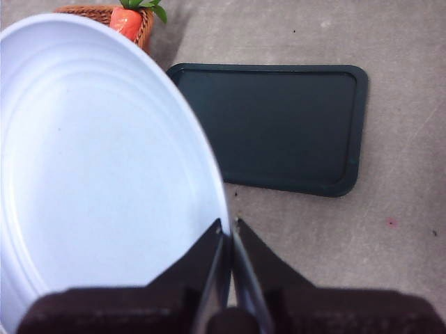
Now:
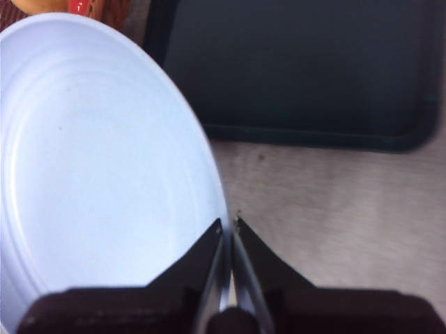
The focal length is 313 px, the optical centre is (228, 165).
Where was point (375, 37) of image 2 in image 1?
[317, 121]
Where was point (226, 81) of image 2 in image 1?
[214, 138]
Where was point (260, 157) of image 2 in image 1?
[235, 194]
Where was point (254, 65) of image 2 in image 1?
[235, 129]
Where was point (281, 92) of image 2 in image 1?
[253, 150]
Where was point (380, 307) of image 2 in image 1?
on the gripper
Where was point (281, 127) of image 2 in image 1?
[251, 173]
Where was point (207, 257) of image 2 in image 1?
on the gripper
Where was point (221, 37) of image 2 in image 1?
[213, 109]
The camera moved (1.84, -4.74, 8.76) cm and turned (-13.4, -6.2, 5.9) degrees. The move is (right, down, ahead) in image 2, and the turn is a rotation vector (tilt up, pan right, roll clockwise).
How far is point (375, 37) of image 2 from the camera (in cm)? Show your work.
Same point in image 1: (317, 121)
Lens distortion: small
With the camera's turn undone = (317, 121) rotated by (13.4, 6.2, -5.9) degrees = (353, 27)
Parallax in x = 353 - 375 = -22 px
Pixels from centre = 353 - 228 = 125 px
Depth = (focal length · move right - pixels from centre · move ahead) / parallax = (313 · 1.84 - 125 · 8.76) / (-22) = (575.92 - 1095) / (-22) = -519.08 / (-22) = 23.6 cm
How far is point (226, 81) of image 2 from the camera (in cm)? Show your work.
Same point in image 1: (214, 138)
Lens distortion: small
With the camera's turn undone = (214, 138) rotated by (13.4, 6.2, -5.9) degrees = (241, 61)
Parallax in y = 61 - 81 = -20 px
Pixels from centre = 61 - 165 = -104 px
Depth = (focal length · move down - pixels from centre · move ahead) / parallax = (313 · (-4.74) - (-104) · 8.76) / (-20) = (-1483.62 - (-911.04)) / (-20) = -572.58 / (-20) = 28.6 cm
